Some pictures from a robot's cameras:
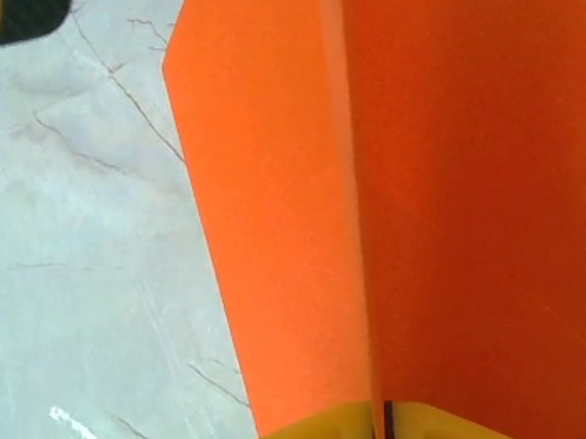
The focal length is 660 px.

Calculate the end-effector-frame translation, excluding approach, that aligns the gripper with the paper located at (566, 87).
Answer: 0.9 in right, 1.9 in up
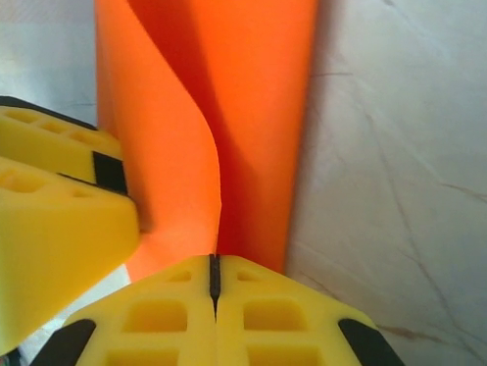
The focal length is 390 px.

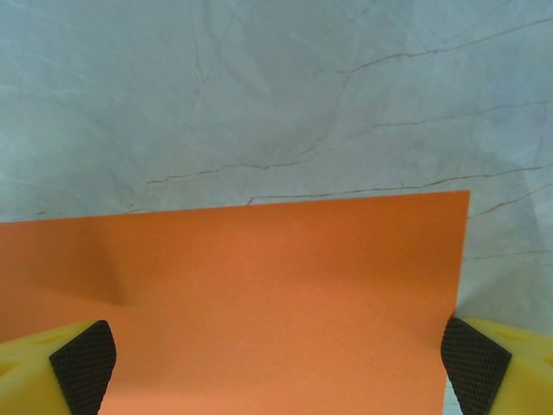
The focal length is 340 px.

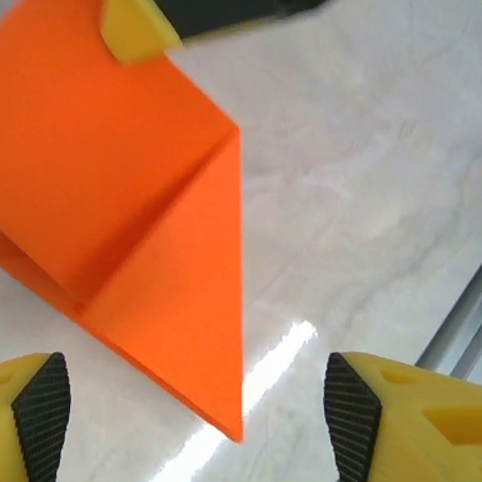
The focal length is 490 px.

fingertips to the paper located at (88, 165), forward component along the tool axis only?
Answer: approximately 4.1 in
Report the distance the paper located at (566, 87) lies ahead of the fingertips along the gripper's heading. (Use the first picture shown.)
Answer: approximately 0.5 in
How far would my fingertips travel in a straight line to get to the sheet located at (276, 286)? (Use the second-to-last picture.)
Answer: approximately 0.6 in
